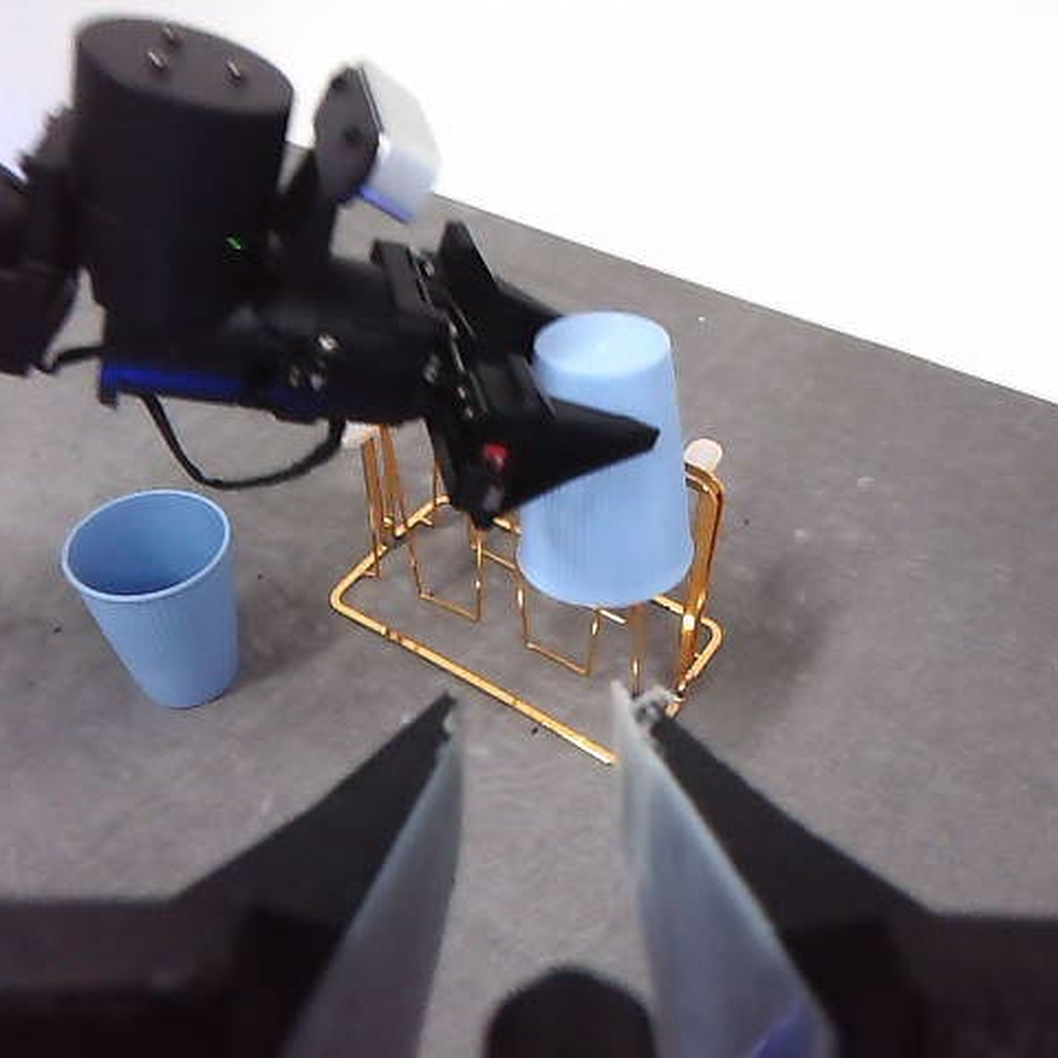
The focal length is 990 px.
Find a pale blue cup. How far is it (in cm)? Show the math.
Location: (146, 560)
Edge pixels: (142, 493), (157, 702)
Span in pixels = √((157 - 142)² + (702 - 493)²) = 210 px
Physical span ≈ 11.8 cm
Depth = focal length × physical span / span in pixels = 990 × 11.8 / 210 = 55.6 cm
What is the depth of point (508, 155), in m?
0.967
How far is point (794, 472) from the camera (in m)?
0.745
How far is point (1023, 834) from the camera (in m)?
0.539
